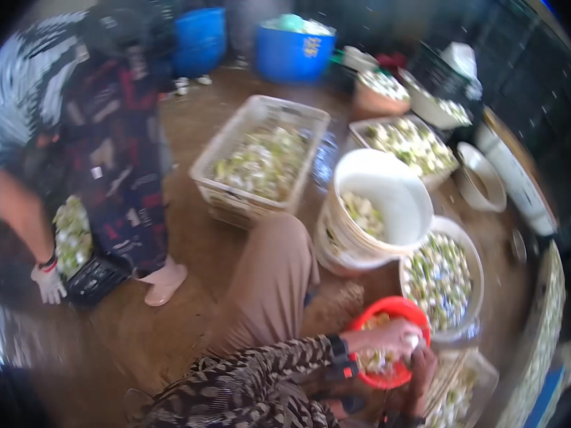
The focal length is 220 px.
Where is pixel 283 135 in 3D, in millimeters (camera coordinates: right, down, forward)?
(-7, -314, 839)

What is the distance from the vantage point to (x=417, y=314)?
528 mm

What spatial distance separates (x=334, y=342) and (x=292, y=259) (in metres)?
0.18

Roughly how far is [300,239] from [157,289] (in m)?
0.61

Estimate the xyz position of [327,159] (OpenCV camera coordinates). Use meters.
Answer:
(0.218, -0.284, 1.103)

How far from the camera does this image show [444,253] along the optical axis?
30.83 inches

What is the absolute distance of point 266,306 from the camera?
1.238 ft

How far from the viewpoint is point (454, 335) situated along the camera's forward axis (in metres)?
0.59

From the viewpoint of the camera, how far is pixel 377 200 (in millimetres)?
773

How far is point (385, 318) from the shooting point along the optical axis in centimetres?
62.2

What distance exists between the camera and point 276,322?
384mm

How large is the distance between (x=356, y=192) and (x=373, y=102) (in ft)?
1.80

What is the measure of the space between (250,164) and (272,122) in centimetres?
31.1

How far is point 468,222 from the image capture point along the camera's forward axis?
1070 mm

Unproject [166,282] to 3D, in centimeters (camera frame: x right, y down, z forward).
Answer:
(-43.2, 24.4, 67.9)

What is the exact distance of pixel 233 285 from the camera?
40.9 centimetres

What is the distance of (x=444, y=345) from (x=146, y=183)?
1.09 meters

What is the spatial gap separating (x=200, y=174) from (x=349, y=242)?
0.52m
